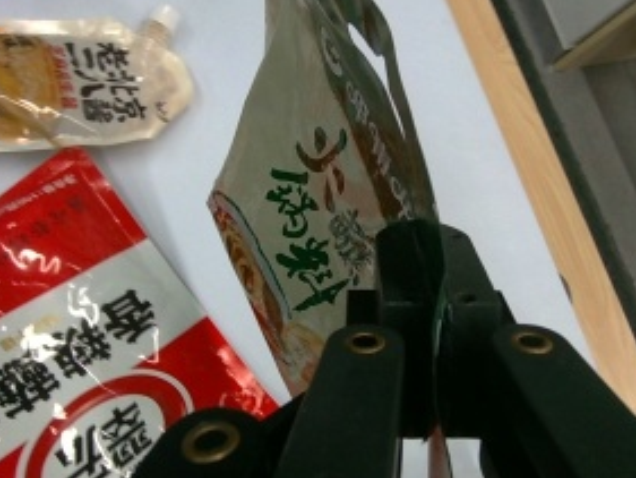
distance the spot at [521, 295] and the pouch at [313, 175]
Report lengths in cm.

Roughly 31.8 cm.

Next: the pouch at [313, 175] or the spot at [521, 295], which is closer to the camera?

The pouch at [313, 175] is closest.

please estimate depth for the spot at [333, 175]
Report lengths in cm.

Roughly 13.2 cm.

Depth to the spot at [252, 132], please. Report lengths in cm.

Roughly 16.7 cm from the viewpoint.

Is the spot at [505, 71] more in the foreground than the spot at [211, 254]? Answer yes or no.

no

